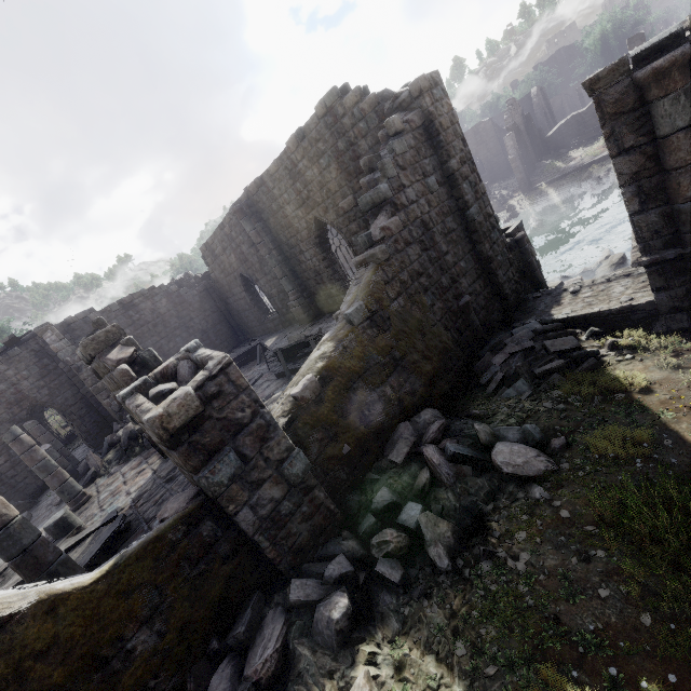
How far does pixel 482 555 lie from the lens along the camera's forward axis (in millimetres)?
4797

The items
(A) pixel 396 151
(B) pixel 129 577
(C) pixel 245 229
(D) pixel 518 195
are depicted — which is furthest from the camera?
(D) pixel 518 195

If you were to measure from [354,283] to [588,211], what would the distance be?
2778 centimetres

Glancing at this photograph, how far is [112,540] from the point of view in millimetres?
8125

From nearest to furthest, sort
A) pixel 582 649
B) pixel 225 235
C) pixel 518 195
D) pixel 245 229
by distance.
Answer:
pixel 582 649
pixel 245 229
pixel 225 235
pixel 518 195

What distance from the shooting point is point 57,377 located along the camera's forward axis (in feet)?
63.5

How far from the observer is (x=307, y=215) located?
1468cm

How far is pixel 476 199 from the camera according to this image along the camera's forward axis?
10344 millimetres

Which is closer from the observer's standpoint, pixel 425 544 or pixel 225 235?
pixel 425 544

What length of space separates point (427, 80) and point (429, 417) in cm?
885

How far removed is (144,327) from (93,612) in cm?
2106

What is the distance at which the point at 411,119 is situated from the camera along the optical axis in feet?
30.0

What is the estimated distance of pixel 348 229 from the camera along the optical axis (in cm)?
1365

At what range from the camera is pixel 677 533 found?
3863mm

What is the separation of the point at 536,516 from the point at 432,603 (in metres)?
1.89

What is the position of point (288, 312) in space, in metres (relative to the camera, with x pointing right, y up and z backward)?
(-3.32, 1.93, -20.23)

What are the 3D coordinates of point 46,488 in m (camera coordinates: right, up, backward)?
(-16.04, -7.69, -18.56)

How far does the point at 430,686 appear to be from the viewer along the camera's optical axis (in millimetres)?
3818

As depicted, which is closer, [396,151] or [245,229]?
[396,151]

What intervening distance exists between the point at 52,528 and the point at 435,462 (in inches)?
379

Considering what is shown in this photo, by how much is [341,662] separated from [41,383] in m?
22.2

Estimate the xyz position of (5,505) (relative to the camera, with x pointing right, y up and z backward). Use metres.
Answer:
(-5.80, -2.74, -5.90)

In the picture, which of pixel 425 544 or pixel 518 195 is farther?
pixel 518 195
